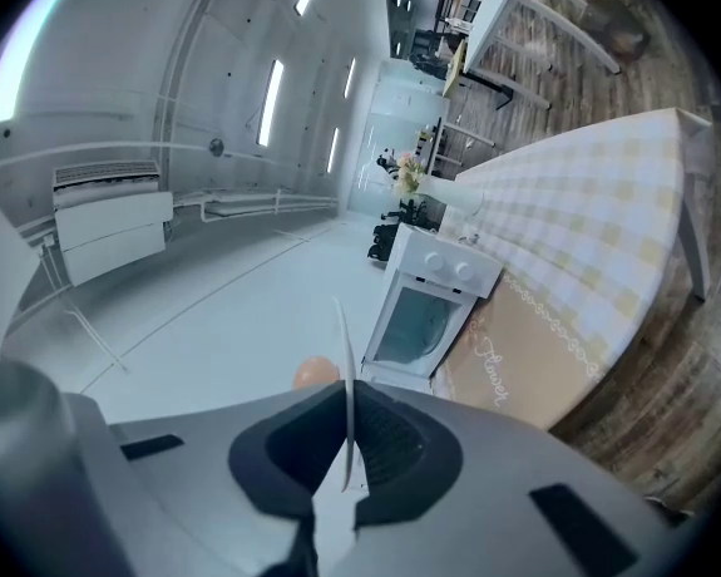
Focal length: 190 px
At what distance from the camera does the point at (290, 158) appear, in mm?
3716mm
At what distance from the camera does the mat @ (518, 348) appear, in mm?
298mm
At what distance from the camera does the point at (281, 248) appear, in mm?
2235mm
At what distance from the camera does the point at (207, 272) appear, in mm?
1365mm
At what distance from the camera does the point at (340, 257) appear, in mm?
2441mm
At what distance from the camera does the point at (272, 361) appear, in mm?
864mm
